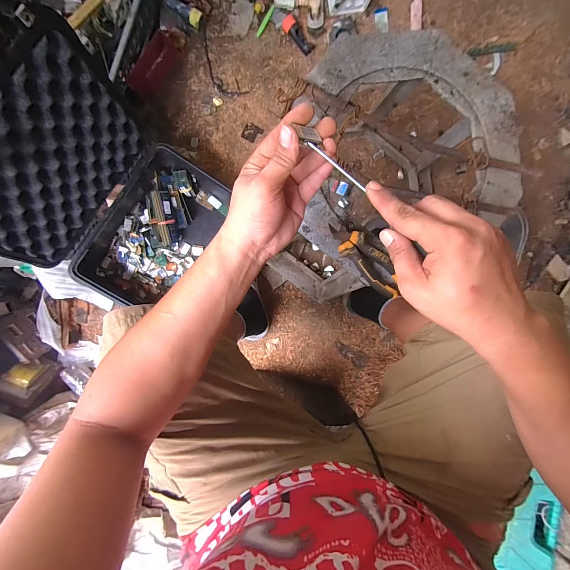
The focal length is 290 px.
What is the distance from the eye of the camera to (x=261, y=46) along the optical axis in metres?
0.790

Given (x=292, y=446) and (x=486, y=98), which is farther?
(x=486, y=98)

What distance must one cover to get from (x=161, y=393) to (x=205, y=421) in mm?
106

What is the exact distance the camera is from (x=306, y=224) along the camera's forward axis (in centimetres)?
44.9

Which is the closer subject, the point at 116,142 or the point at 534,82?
the point at 116,142

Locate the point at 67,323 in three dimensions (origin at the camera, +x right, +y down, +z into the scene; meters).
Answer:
(-0.558, 0.098, 0.734)

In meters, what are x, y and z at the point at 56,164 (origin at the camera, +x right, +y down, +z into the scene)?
(-0.414, -0.219, 0.518)

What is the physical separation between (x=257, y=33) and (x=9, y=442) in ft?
3.877

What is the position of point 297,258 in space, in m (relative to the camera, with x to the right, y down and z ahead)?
(0.037, -0.076, 0.813)

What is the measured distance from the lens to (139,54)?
738 millimetres

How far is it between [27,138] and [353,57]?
53.7cm

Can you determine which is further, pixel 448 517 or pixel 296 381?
pixel 296 381

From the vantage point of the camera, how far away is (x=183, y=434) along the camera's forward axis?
12.97 inches

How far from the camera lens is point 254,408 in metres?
0.382

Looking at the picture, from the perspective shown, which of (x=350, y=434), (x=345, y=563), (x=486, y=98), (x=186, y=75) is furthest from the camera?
(x=186, y=75)

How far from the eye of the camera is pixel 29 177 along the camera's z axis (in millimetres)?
492

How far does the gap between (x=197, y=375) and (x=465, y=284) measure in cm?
25.1

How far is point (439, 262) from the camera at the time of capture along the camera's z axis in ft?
0.681

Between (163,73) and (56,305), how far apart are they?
0.670 metres

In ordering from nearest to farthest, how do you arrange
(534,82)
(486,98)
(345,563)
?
(345,563) < (486,98) < (534,82)

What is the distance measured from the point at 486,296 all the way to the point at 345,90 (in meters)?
0.409

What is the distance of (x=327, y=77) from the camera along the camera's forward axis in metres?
0.449

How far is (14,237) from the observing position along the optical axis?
0.519m
